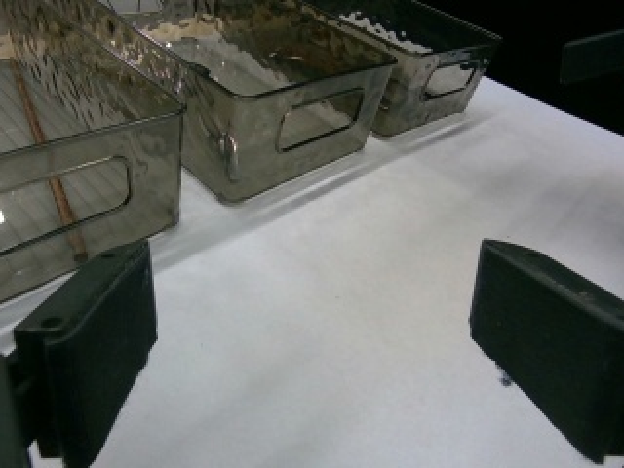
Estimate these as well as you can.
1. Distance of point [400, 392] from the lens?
20.1 centimetres
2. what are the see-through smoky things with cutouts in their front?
Tinted clear plastic bins
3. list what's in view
Three tinted bins, a thin brown stick, a metallic item, black gripper fingers, white table surface
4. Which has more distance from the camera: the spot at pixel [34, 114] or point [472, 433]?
the spot at pixel [34, 114]
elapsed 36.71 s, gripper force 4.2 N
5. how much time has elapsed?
36.71 s
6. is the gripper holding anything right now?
No, there's nothing between the fingers.
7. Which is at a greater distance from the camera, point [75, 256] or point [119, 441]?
point [75, 256]
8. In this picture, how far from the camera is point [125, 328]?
8.2 centimetres
